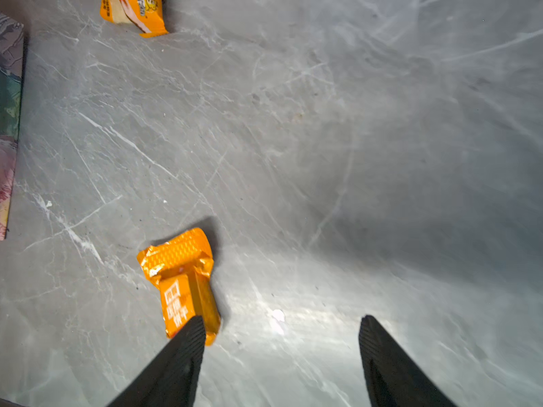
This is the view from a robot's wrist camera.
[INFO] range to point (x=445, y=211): 14.3 cm
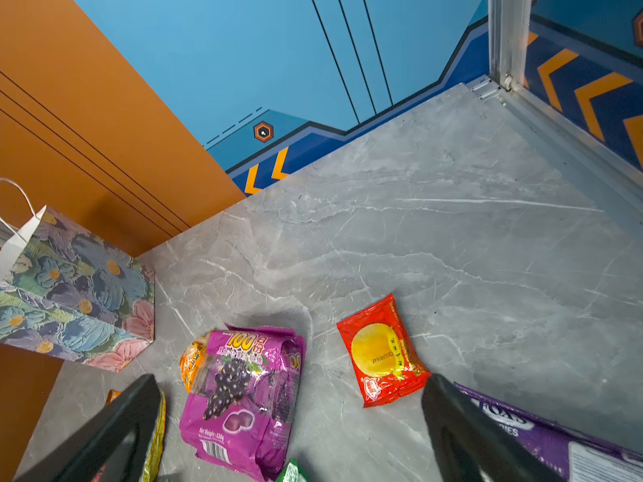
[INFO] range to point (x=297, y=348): 38.4 cm
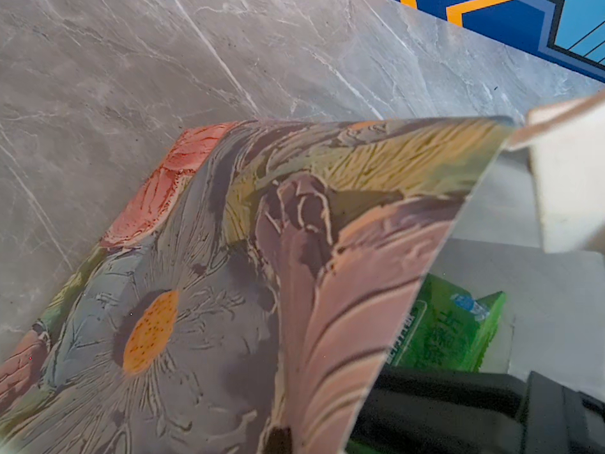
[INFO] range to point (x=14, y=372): 25.8 cm
